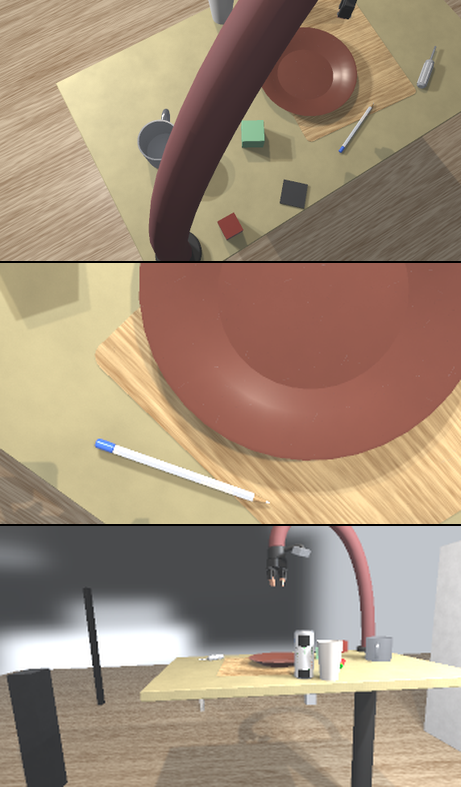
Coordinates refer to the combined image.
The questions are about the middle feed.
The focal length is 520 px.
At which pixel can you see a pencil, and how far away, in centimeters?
(177, 470), 41.4 centimeters

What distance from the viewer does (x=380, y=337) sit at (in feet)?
1.188

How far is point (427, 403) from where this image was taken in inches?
14.01

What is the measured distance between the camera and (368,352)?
1.204ft

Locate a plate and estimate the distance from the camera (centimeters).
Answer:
(315, 284), 35.4 centimeters

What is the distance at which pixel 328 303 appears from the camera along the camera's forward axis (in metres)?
0.358

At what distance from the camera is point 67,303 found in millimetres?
383
